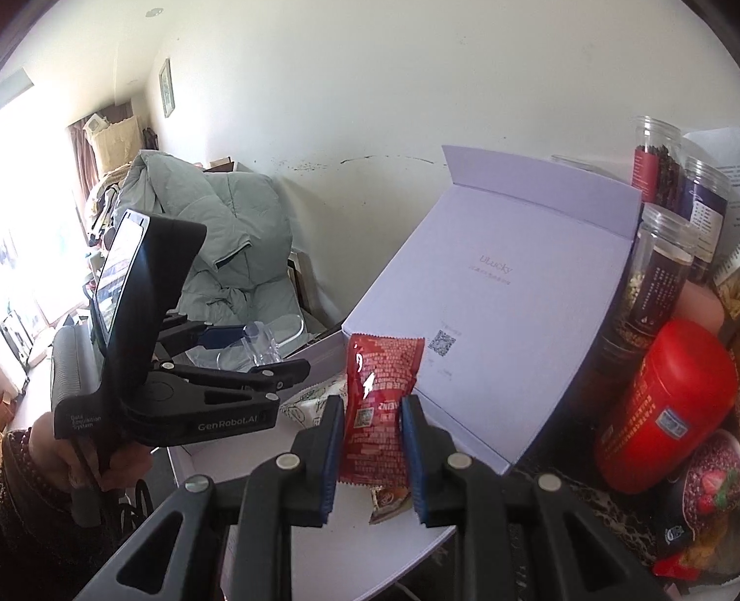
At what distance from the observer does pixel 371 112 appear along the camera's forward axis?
485 millimetres

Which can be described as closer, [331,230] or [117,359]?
[117,359]

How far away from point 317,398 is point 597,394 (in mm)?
274

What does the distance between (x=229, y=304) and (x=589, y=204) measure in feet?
2.588

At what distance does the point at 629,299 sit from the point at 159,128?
2.869 m

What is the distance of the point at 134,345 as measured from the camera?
0.099 meters

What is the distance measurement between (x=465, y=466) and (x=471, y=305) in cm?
20.4

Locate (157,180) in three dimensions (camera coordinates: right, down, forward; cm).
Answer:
(-54.9, -32.7, 59.6)

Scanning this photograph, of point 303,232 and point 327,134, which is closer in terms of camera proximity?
point 327,134

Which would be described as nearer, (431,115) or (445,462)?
(445,462)

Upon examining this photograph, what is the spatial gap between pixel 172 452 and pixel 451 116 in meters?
0.546

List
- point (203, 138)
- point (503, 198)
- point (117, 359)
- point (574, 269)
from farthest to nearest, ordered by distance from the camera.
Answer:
1. point (203, 138)
2. point (503, 198)
3. point (574, 269)
4. point (117, 359)

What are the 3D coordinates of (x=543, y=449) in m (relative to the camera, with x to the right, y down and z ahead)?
(0.172, 0.143, 0.235)

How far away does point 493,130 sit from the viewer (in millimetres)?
352

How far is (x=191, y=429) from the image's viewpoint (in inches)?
4.43

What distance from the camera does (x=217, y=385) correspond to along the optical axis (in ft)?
0.482

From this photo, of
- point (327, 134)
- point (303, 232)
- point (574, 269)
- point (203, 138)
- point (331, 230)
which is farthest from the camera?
point (203, 138)

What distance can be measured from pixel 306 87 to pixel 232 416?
702mm

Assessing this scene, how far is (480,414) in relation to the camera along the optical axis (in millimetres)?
209

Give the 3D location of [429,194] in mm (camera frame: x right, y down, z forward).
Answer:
(100, -182, 486)

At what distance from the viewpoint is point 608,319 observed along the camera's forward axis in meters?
0.206

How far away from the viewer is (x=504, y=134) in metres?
0.343

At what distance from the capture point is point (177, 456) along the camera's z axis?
212mm
